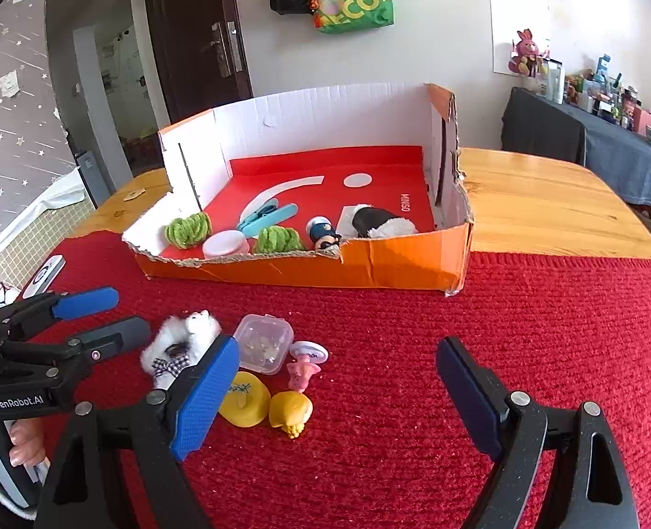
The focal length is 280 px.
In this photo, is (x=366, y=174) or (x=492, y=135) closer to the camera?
(x=366, y=174)

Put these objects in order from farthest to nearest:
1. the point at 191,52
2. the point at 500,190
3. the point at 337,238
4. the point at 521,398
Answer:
1. the point at 191,52
2. the point at 500,190
3. the point at 337,238
4. the point at 521,398

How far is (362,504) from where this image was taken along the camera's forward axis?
9.1 cm

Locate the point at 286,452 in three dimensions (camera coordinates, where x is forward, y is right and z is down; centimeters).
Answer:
(11.7, -2.0, 9.2)

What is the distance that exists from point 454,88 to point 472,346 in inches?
51.59

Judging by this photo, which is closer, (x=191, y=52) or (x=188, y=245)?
(x=188, y=245)

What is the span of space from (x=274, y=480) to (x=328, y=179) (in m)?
0.303

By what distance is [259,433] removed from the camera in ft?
0.412

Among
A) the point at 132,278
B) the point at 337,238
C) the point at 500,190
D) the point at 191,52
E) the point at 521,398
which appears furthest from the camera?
the point at 191,52

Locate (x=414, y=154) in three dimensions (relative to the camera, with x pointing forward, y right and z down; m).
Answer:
(0.307, 0.104, -0.130)

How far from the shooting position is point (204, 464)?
112 millimetres

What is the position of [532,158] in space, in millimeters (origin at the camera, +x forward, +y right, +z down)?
(346, 334, -173)

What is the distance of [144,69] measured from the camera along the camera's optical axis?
4.161 ft

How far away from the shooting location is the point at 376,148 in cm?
31.5

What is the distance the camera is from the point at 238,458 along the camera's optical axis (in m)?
0.115

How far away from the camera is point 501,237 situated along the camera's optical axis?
8.53 inches

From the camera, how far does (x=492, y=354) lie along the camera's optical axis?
0.447 feet

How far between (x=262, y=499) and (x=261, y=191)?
1.005 ft

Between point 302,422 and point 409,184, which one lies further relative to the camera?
point 409,184

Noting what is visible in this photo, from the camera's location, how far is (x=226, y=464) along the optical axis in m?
0.112

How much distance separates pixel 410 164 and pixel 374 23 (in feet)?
3.238

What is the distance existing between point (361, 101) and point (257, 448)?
33.4 centimetres

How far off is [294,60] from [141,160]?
4.170 m
